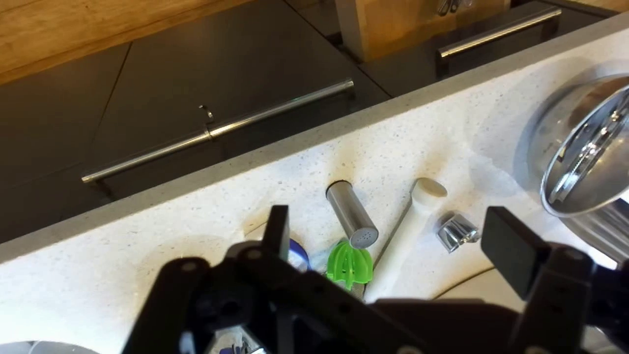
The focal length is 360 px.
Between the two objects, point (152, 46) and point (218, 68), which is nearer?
point (218, 68)

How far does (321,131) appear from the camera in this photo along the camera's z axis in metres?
0.399

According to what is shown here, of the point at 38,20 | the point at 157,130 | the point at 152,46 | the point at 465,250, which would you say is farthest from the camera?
the point at 38,20

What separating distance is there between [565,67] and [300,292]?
47.2cm

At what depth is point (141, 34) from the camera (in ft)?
3.520

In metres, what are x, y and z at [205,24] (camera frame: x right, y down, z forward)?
(-0.289, -0.402, 0.940)

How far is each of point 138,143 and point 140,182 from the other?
121 millimetres

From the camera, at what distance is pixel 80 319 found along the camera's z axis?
42.9 cm

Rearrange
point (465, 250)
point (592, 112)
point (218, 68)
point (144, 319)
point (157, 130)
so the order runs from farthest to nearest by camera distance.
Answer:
point (218, 68) → point (465, 250) → point (157, 130) → point (592, 112) → point (144, 319)

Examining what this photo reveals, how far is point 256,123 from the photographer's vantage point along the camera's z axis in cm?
43.5

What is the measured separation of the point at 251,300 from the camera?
115 millimetres

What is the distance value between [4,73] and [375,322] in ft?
4.446

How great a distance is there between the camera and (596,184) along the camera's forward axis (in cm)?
44.1

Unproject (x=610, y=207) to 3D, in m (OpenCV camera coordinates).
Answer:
(0.411, 0.040, 0.505)

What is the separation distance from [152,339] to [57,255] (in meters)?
0.369

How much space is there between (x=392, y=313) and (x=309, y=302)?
0.021 metres

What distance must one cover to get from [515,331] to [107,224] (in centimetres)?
38.5

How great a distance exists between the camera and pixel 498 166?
0.491m

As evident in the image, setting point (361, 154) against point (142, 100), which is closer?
point (361, 154)

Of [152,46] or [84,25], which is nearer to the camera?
[152,46]

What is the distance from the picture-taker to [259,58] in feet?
2.151

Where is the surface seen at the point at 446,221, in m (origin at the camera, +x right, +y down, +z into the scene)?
(0.183, 0.061, 0.506)

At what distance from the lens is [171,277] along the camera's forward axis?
0.102 metres
